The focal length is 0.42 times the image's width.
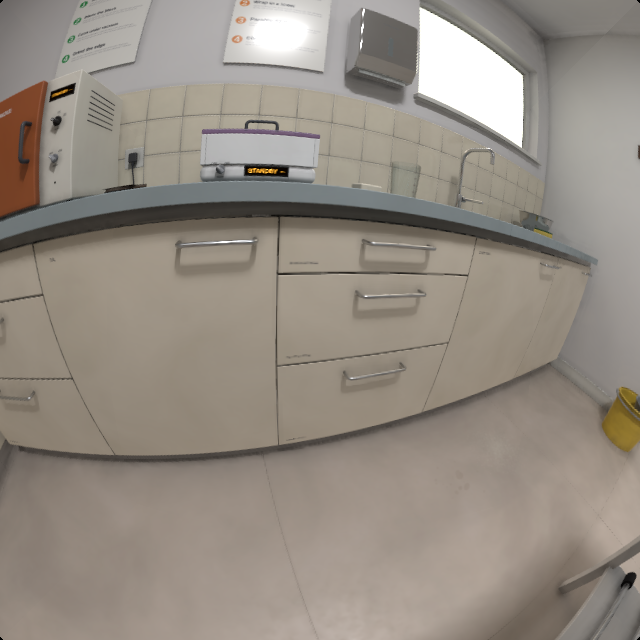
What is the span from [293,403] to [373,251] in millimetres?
487

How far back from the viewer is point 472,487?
31.12 inches

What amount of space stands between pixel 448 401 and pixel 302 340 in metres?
0.79

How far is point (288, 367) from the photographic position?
2.345ft

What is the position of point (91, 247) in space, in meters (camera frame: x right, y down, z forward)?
(-0.486, -0.154, 0.419)

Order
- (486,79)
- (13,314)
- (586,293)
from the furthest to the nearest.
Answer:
(586,293) > (486,79) > (13,314)

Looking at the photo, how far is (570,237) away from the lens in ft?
4.36

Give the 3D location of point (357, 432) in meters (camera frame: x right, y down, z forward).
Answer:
(0.156, 0.468, 1.055)

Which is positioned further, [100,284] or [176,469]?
[176,469]

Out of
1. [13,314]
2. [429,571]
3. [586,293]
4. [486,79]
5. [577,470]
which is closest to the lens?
[13,314]

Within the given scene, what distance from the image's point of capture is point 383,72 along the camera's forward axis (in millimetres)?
780

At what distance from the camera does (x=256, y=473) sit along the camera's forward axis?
842 millimetres

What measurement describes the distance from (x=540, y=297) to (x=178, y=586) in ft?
5.87

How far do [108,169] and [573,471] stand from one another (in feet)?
7.62

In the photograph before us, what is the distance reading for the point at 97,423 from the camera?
0.60 metres

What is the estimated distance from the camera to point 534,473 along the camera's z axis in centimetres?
79.3

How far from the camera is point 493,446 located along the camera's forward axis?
3.164 ft

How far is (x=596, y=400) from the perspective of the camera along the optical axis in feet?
3.77

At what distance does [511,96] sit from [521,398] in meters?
2.12

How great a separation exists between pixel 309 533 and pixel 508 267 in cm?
113.7

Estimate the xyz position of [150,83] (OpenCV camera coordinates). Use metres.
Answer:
(-0.669, -0.934, 0.626)

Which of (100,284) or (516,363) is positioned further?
(516,363)

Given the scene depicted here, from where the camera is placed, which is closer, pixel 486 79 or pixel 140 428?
pixel 140 428
